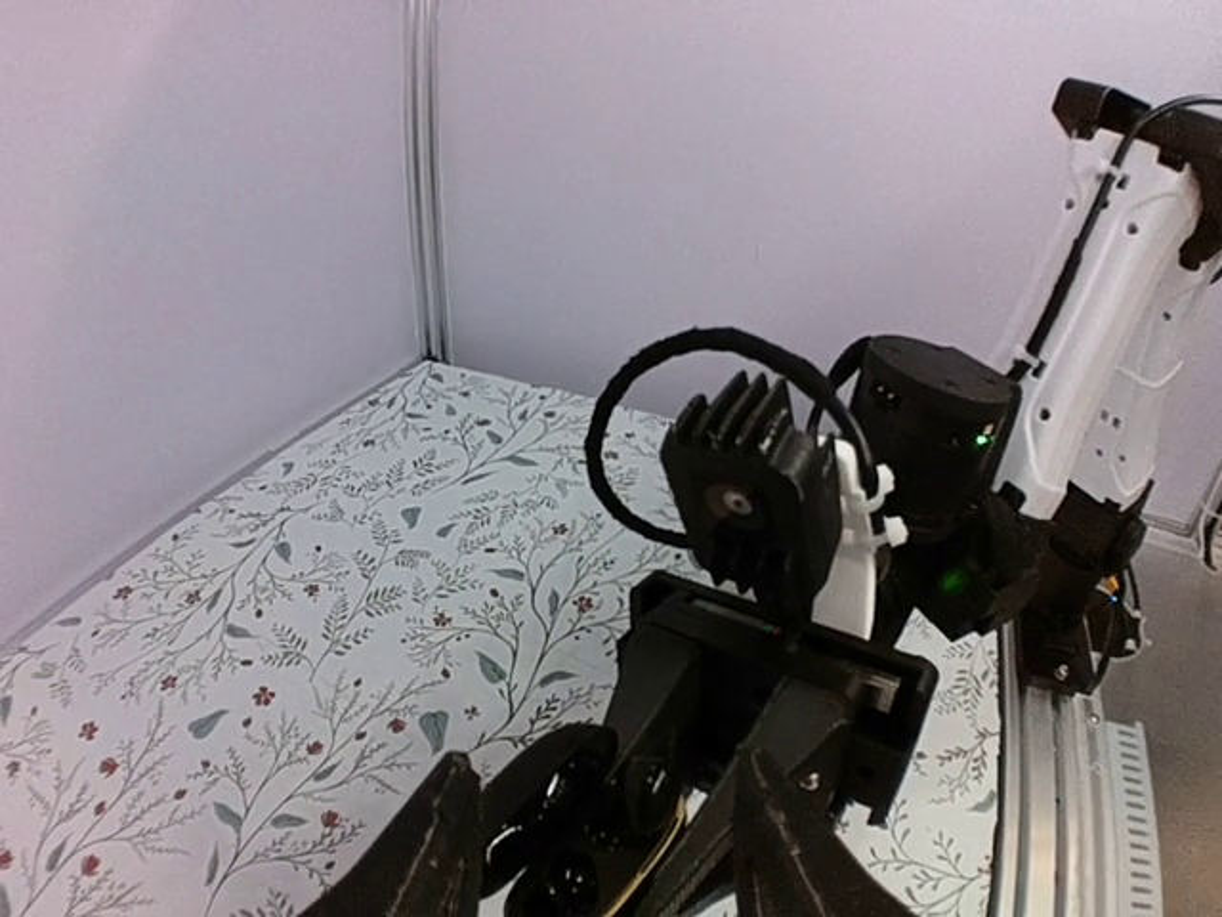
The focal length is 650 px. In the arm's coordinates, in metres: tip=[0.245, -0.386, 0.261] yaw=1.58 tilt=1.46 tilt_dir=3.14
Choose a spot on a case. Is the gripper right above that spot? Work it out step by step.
Case: pixel (558, 841)
Spot straight below the gripper: (592, 898)
Gap right in the picture ≈ -0.009 m
Gap up in the picture ≈ 0.013 m
Picture right, in the arm's axes = (cos(yaw), sin(yaw)) = (cos(1.58), sin(1.58)) = (-0.009, 1.000)
Picture up, in the arm's axes = (-sin(yaw), cos(yaw)) = (-1.000, -0.009)
Move = gap right * picture right + gap up * picture up = -0.009 * (-0.009, 1.000) + 0.013 * (-1.000, -0.009) = (-0.013, -0.009) m
Target = tip + move = (0.245, -0.386) + (-0.013, -0.009) = (0.232, -0.395) m
Length of the move = sqrt((-0.013)^2 + (-0.009)^2) = 0.016 m
Lined up (within 0.02 m)? 0.016 < 0.02, so yes
